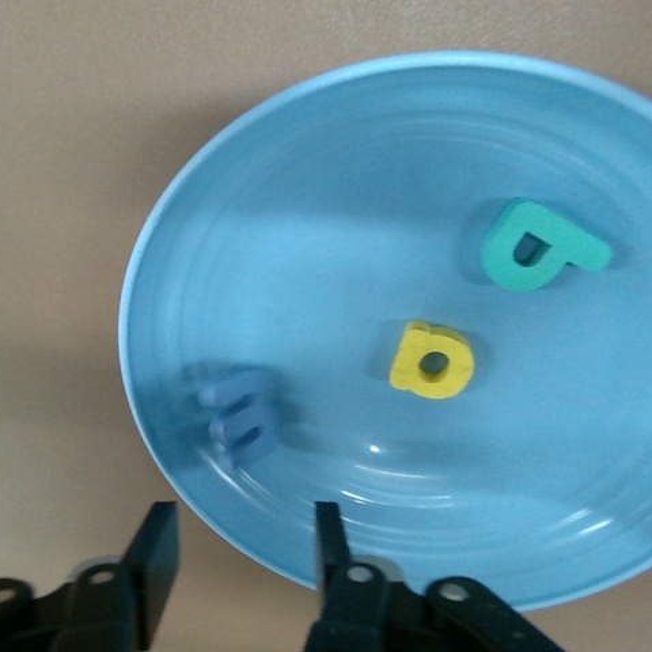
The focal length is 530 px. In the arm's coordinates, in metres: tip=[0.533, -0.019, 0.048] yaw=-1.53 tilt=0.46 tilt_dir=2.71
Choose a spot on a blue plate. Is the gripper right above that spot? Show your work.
Blue plate: pixel (329, 223)
Spot straight below the gripper: (271, 448)
Error right in the image ≈ 0.018 m
Error up in the image ≈ 0.085 m
Image right, in the arm's axes = (cos(yaw), sin(yaw)) = (cos(-1.53), sin(-1.53)) = (0.041, -0.999)
Image up, in the arm's axes = (-sin(yaw), cos(yaw)) = (0.999, 0.041)
Move = error right * image right + error up * image up = 0.018 * (0.041, -0.999) + 0.085 * (0.999, 0.041) = (0.086, -0.014) m
New position = tip + move = (0.533, -0.019) + (0.086, -0.014) = (0.619, -0.033) m
Length of the move = sqrt(0.086^2 + (-0.014)^2) = 0.087 m
Lined up (within 0.02 m)? 0.087 >= 0.02, so no
